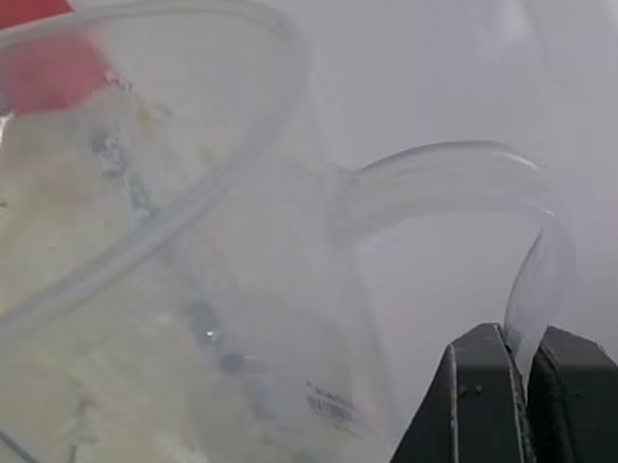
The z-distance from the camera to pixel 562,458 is 0.064m.
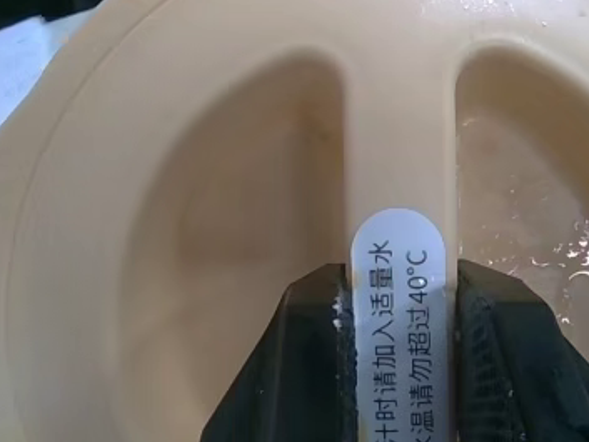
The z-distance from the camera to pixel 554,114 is 0.106m.
